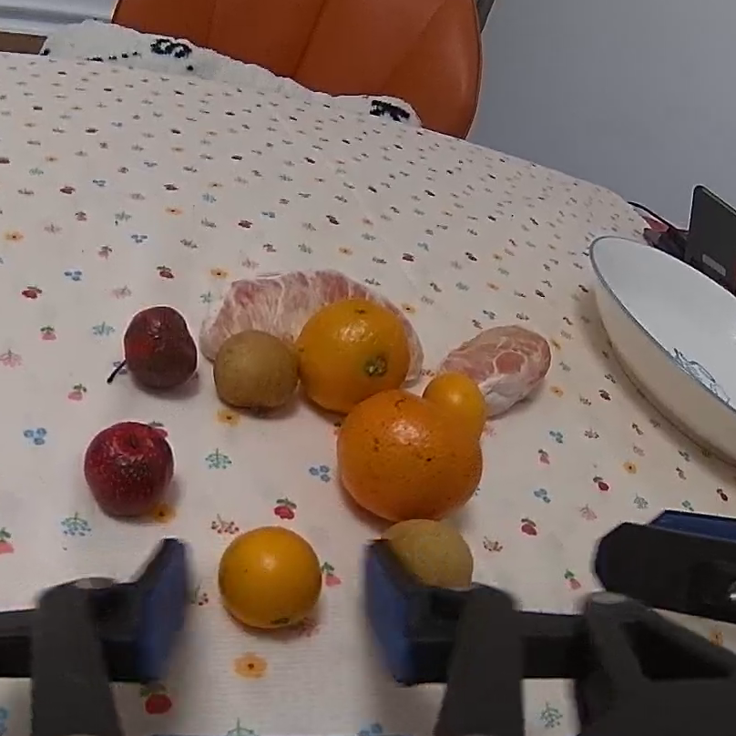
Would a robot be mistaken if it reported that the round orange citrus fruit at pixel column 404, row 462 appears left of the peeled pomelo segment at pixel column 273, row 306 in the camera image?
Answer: yes
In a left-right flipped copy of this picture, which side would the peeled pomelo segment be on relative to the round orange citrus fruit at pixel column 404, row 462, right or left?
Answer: right
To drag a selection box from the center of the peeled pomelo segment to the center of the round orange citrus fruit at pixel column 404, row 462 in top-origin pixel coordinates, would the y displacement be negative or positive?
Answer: positive
